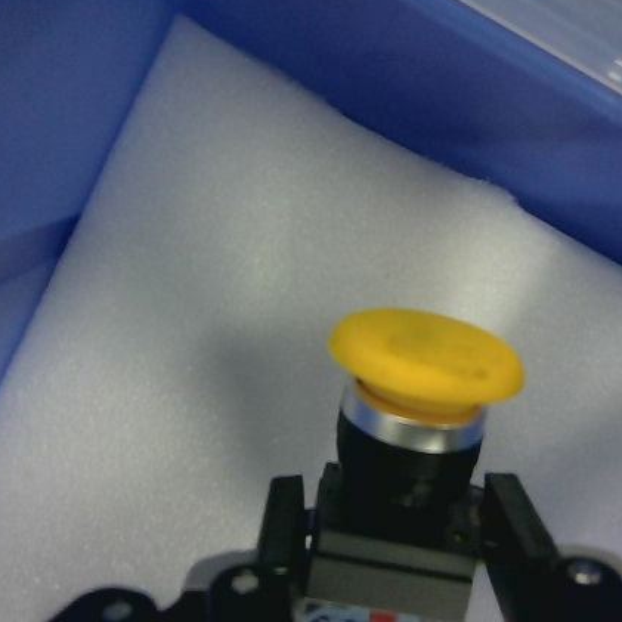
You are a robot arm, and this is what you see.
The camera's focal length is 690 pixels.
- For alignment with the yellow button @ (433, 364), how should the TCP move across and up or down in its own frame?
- 7 millimetres right and 39 millimetres up in the end effector's frame.
